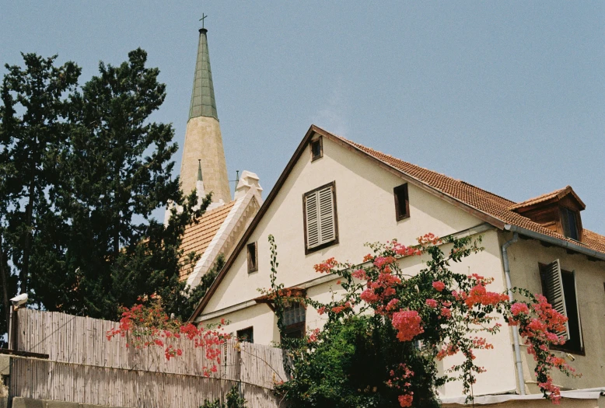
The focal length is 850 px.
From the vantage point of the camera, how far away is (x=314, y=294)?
23.5 metres

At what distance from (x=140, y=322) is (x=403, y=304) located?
5.67 meters

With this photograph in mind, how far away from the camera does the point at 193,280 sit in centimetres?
2947

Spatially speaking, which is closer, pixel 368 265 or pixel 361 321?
pixel 361 321

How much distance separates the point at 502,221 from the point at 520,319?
318 centimetres

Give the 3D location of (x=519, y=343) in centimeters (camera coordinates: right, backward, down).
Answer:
(479, -1877, 310)

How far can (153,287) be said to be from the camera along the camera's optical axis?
23.9 m

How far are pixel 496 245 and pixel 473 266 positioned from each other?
0.83m

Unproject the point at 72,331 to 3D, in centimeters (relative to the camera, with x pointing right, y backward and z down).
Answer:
(-404, -1491, 224)

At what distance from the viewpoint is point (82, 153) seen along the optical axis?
80.3 ft

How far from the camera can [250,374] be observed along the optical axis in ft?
59.3

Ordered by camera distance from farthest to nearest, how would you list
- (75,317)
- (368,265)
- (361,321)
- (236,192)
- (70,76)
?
(236,192) > (70,76) > (368,265) > (361,321) > (75,317)

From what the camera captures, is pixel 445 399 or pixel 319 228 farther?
pixel 319 228

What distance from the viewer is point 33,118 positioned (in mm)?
26188

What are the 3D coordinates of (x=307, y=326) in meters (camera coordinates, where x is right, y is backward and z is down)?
(0.13, -22.52, 3.26)

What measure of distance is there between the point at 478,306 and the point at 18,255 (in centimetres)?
1462

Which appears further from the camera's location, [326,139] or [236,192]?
[236,192]

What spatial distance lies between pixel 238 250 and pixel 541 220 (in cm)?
916

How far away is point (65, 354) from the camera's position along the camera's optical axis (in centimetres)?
1470

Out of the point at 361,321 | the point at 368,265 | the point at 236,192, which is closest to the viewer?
the point at 361,321

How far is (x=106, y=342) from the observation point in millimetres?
15539

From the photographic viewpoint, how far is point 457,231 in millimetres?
20516

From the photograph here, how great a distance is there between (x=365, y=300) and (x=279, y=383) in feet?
9.29
